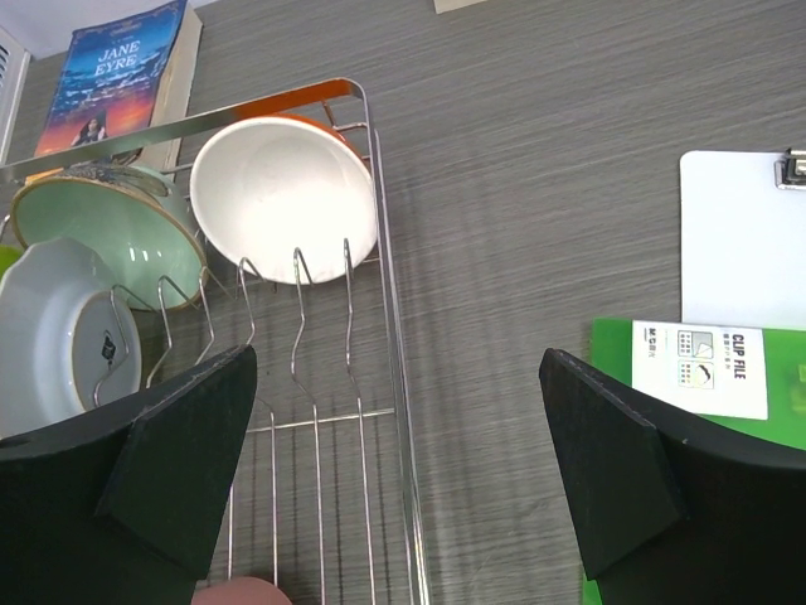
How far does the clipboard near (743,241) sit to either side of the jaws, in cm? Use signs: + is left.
-22.5

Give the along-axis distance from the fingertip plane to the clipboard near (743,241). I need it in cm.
15.5

